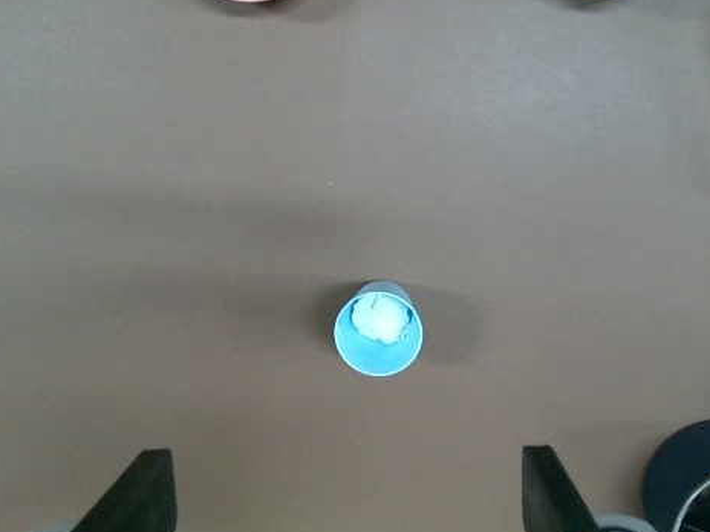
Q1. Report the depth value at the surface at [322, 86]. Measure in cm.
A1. I'd say 54.7 centimetres.

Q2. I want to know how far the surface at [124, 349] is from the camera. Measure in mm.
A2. About 629 millimetres.

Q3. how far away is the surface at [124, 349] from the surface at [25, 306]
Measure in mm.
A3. My estimate is 111 millimetres.

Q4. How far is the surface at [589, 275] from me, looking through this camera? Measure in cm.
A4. Roughly 56.2 centimetres.

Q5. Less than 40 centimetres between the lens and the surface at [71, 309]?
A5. no

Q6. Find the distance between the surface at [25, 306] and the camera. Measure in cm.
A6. About 62.9 centimetres.

